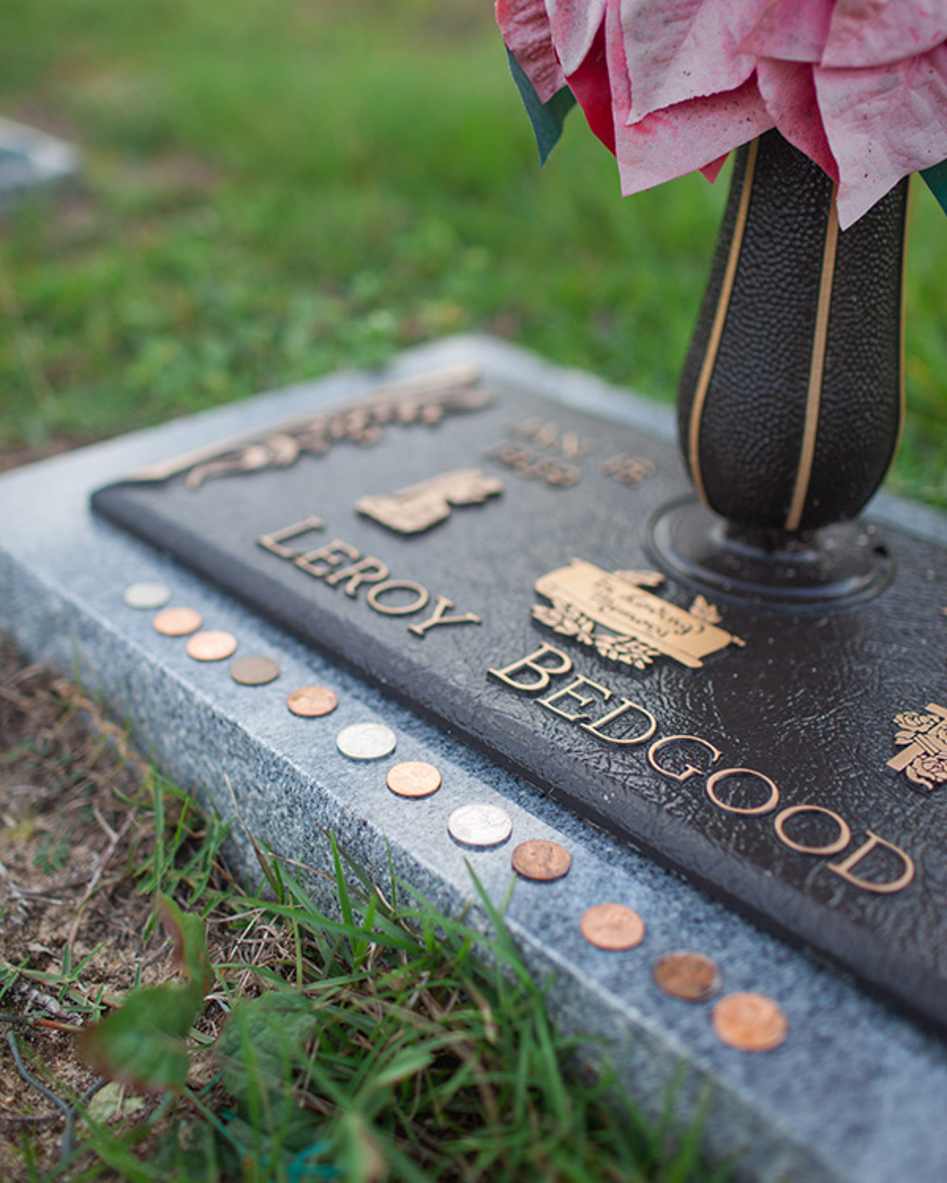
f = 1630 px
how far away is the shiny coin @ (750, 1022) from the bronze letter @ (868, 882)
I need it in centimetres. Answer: ~5.6 cm.
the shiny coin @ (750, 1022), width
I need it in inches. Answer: ~0.8 in.
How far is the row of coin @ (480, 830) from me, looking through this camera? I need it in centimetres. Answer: ~50.9 cm.
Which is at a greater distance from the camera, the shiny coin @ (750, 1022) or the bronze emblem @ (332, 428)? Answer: The bronze emblem.
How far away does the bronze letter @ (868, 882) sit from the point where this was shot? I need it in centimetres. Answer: ~47.3 cm.
